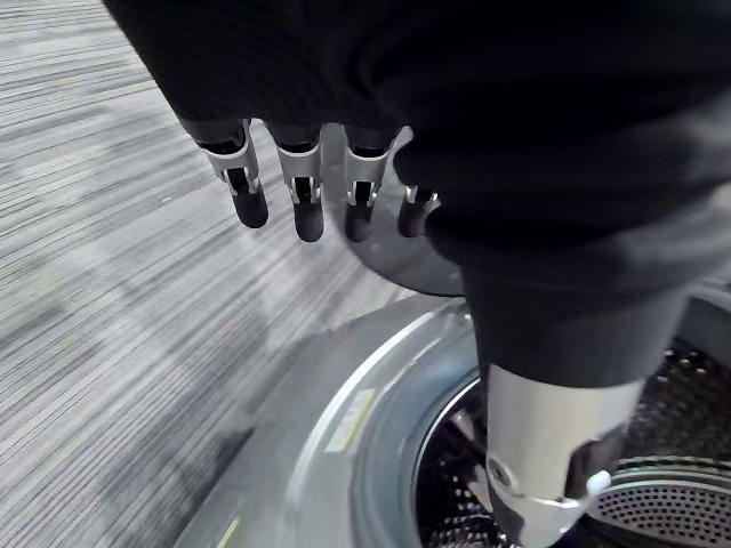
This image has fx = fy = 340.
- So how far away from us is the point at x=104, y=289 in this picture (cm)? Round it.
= 49
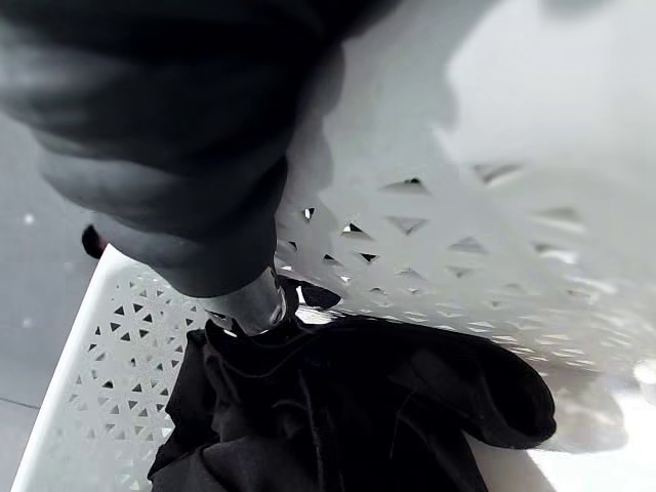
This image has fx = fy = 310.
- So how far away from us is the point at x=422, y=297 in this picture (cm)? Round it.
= 12
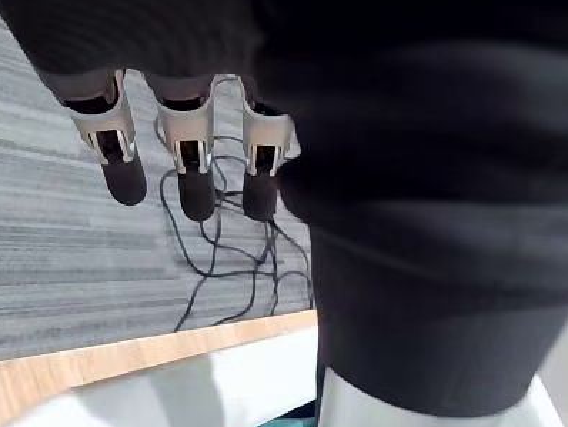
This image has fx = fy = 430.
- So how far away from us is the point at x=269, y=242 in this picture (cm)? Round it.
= 124
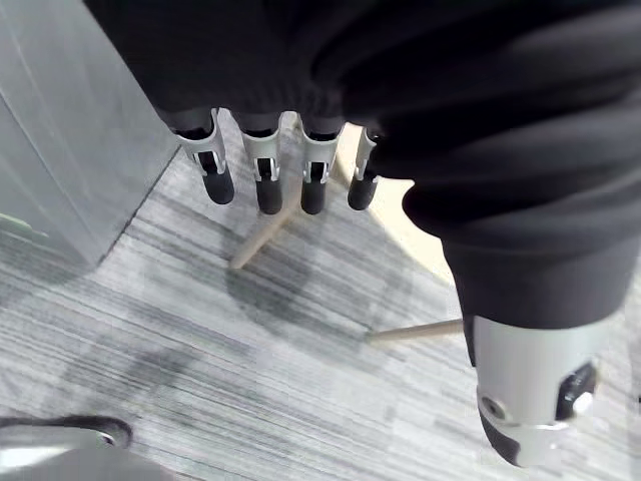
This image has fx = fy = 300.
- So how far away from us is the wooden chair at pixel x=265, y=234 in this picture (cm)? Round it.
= 59
